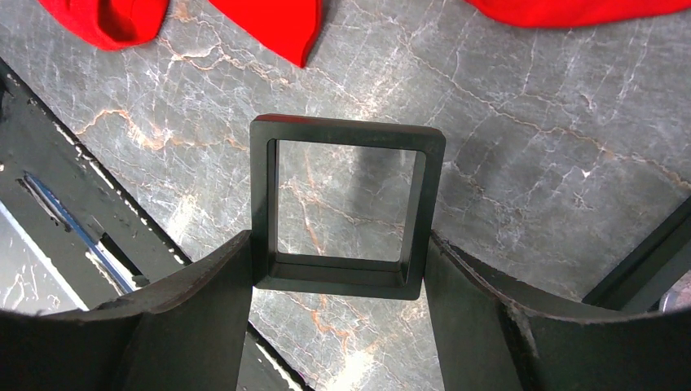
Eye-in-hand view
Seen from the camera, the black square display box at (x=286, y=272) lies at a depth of 14.5 centimetres.
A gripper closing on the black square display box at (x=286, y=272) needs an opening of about 6.8 centimetres.
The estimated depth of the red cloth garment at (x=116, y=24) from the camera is 23.1 centimetres.
